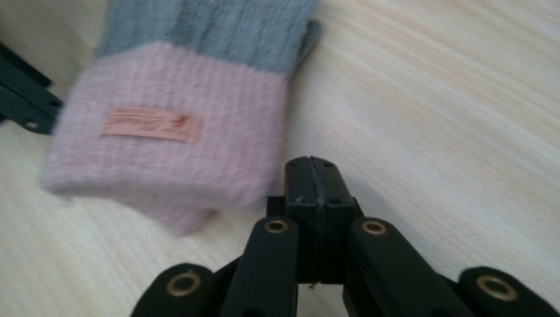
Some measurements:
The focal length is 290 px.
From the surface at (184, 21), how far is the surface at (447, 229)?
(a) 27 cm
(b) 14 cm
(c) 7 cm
b

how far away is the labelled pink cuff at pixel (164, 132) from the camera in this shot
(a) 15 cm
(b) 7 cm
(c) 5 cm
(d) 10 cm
d

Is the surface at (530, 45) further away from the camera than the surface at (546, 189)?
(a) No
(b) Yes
b

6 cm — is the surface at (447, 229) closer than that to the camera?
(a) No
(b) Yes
a

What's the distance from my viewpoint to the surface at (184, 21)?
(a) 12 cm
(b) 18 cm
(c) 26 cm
a

